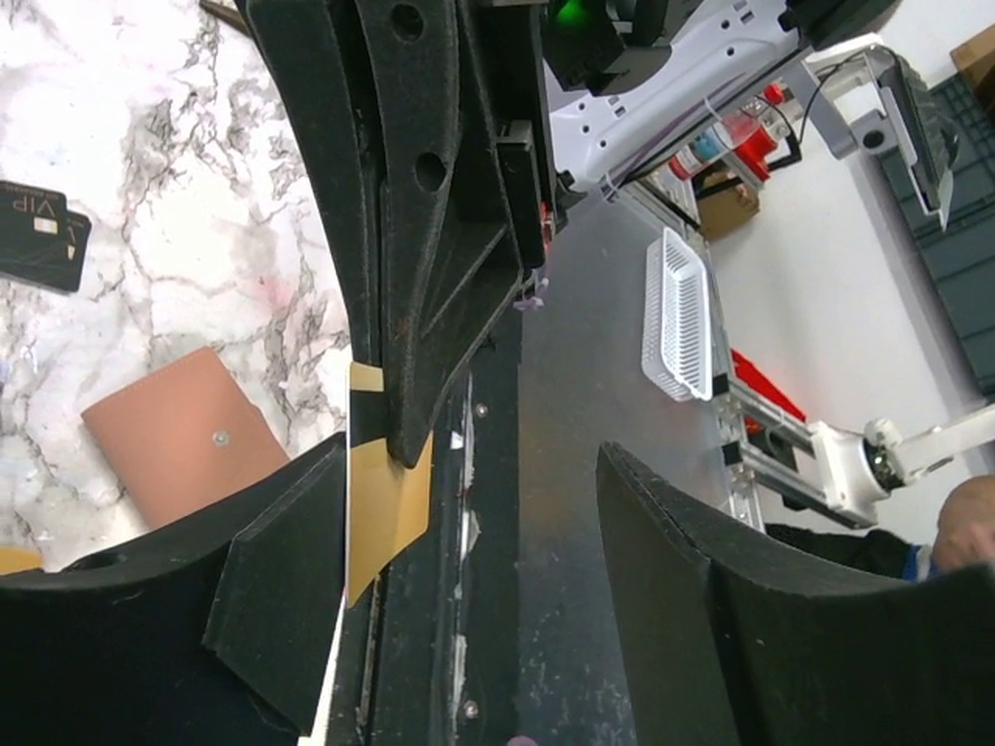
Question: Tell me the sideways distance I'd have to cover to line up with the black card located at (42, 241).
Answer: 264 millimeters left

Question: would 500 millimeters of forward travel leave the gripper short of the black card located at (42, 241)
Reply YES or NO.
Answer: NO

